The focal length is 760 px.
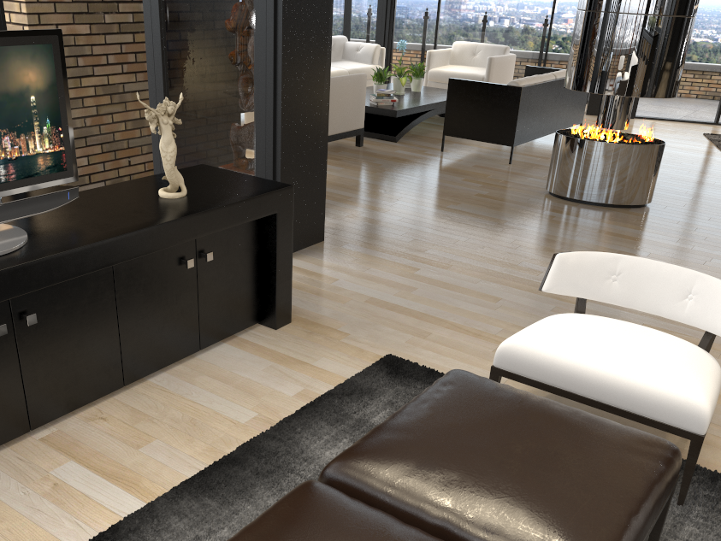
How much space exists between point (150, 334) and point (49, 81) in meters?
1.09

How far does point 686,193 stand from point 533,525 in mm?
6050

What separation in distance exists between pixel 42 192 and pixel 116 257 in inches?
15.4

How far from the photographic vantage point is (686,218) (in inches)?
251

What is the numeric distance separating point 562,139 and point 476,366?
3.53 m

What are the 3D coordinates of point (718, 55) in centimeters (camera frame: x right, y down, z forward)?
(480, -285, 1075)

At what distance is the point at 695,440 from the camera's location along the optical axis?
2.61 metres

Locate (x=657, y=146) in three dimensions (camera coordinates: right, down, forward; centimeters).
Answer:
(242, -100, 641)

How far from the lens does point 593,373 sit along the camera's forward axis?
9.10 ft

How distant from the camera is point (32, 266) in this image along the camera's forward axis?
8.58ft

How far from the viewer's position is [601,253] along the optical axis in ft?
10.7

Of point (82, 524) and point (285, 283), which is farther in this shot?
point (285, 283)

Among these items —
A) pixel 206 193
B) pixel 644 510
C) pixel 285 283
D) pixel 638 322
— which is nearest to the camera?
pixel 644 510

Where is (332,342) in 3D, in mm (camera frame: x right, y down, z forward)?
(-143, 365, 3824)

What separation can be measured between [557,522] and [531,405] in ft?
1.89

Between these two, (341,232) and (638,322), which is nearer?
(638,322)

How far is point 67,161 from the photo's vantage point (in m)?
3.00

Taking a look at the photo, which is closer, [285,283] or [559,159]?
[285,283]

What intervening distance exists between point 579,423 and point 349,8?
10.4m

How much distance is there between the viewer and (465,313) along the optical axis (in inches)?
168

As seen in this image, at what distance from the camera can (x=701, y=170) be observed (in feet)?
26.7

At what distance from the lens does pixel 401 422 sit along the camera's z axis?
227 centimetres

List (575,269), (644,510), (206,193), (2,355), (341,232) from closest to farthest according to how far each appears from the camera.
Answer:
(644,510)
(2,355)
(575,269)
(206,193)
(341,232)
